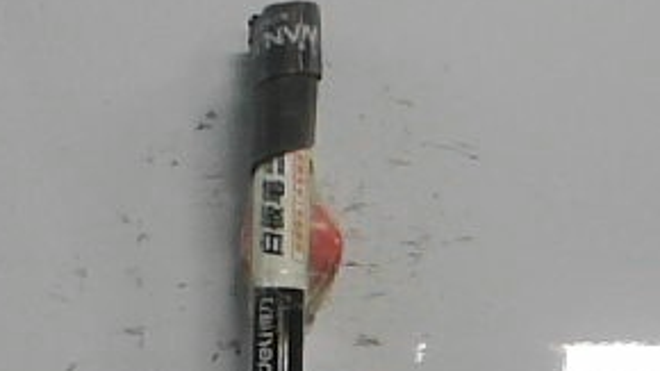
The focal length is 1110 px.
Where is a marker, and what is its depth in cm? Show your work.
Location: (285, 69)
Opposite edges: (251, 252), (308, 252)
Apparent span = 308 - 251 = 57 px
Actual span ≈ 1.6 cm
Distance from the camera = focal length × actual span / apparent span = 1110 × 1.6 / 57 = 31.2 cm
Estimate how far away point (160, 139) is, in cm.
33.0
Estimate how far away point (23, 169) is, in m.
0.330
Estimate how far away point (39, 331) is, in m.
0.327
